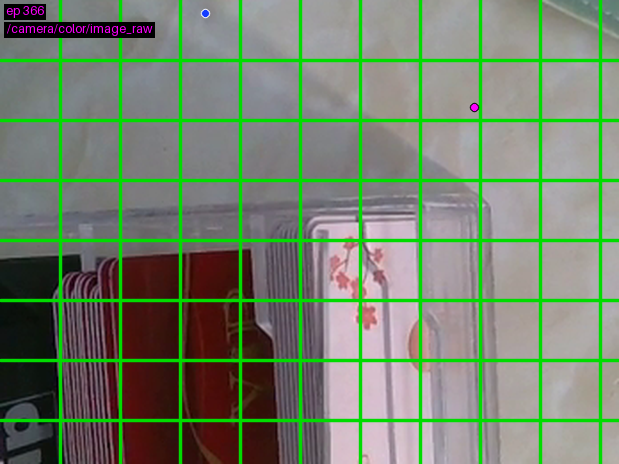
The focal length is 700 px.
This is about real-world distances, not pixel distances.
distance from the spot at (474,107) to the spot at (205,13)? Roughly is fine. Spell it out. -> Seventy-six millimetres.
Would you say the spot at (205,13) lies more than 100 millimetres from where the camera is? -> Yes.
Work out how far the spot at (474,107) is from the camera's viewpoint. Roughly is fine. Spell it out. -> One hundred eighty-three millimetres.
